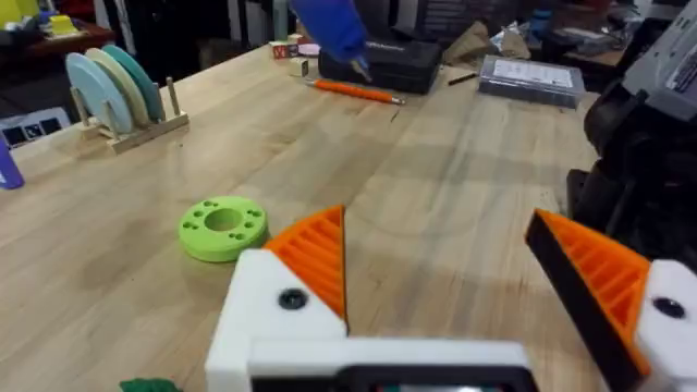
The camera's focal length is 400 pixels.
Question: I need the width of the lime-green round disc at (223,227). Answer in mm. Leave out the unit.
Answer: 86

Question: Range to the lime-green round disc at (223,227) in mm? Leave out the unit.
Answer: 425

